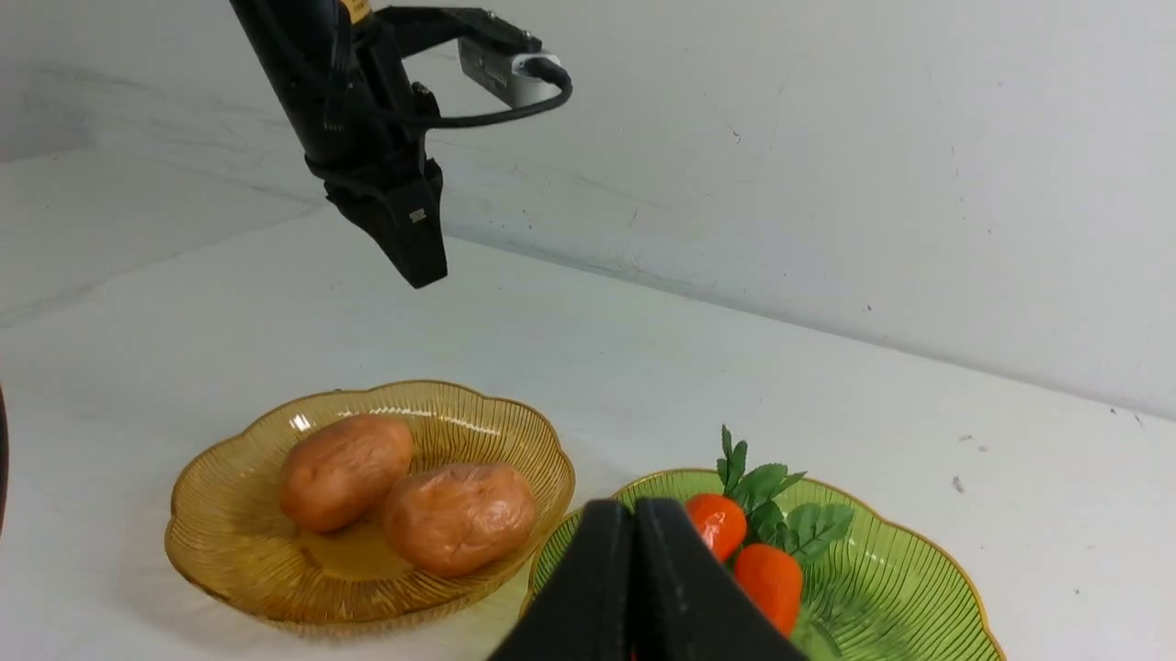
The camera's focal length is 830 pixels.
Operator: 0.067 metres: is the potato @ x=344, y=466 wider than that?
(A) Yes
(B) No
Robot: B
Operator: how big is the potato @ x=344, y=466 lengthwise
(A) 0.073 metres
(B) 0.358 metres
(C) 0.211 metres
(D) 0.125 metres
Robot: A
